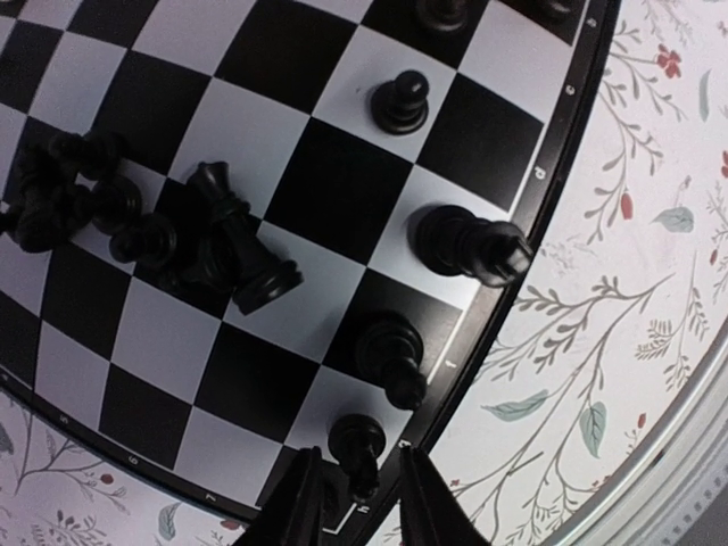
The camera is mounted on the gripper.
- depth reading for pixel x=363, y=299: 109mm
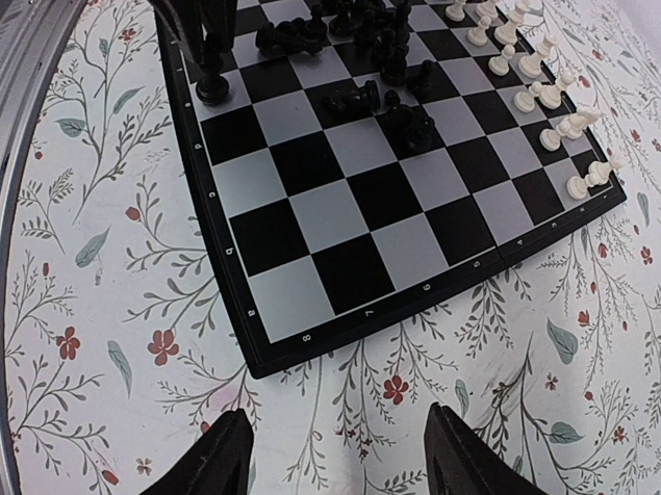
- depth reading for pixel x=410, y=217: 180mm
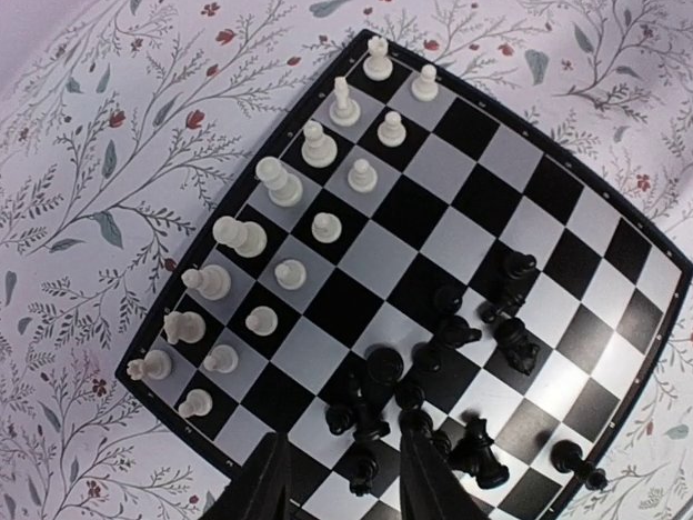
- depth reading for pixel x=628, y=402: 179mm
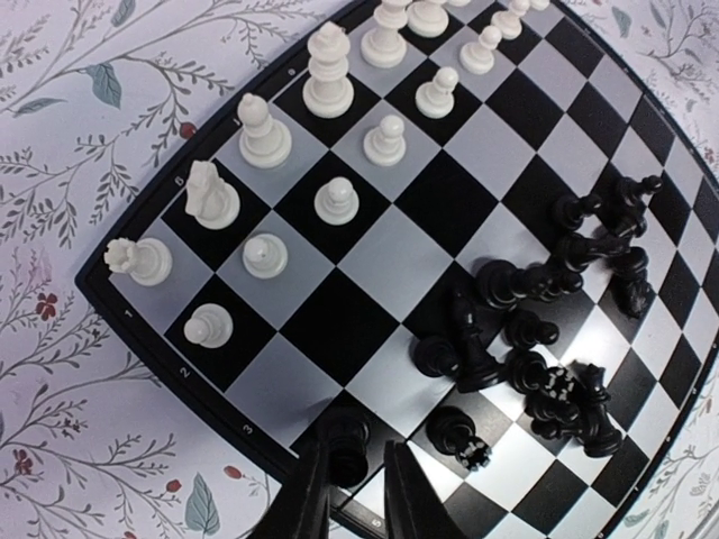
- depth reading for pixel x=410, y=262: 140mm
